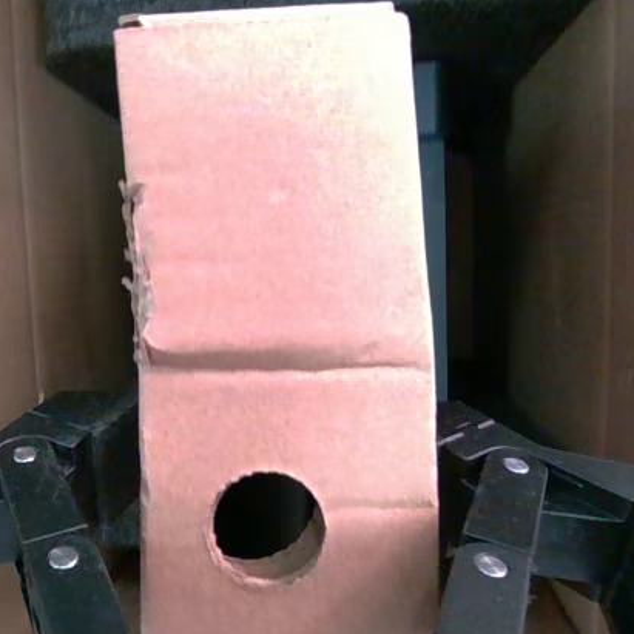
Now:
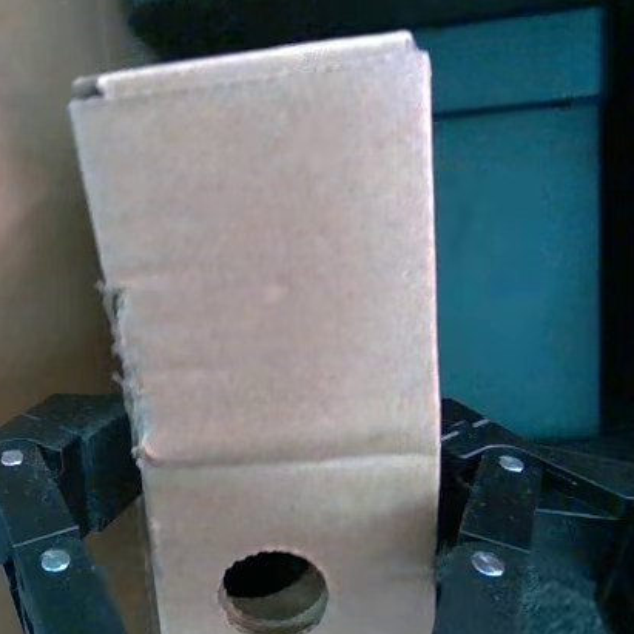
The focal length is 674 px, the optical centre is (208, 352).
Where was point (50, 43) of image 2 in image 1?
out of view
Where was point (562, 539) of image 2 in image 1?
on the gripper
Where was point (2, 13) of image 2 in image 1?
out of view
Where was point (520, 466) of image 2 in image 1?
on the gripper
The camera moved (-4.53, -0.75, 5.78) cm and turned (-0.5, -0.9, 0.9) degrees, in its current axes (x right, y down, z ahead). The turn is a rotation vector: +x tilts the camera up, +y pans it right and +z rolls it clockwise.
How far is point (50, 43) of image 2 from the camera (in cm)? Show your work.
Match in image 1: out of view, so can't triangulate
Depth: about 21.6 cm
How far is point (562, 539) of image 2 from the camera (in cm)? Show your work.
Match in image 1: it moves with the camera, so can't triangulate
Depth: about 11.5 cm
